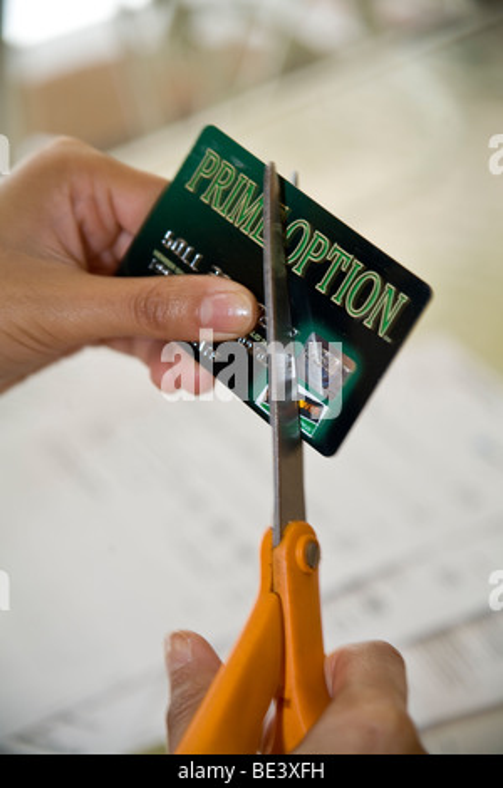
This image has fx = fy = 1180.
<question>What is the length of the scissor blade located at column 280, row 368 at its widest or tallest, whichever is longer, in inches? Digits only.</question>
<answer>4.2</answer>
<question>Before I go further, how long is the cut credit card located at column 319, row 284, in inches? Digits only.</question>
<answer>3.4</answer>
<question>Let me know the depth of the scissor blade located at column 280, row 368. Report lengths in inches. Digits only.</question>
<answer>13.4</answer>
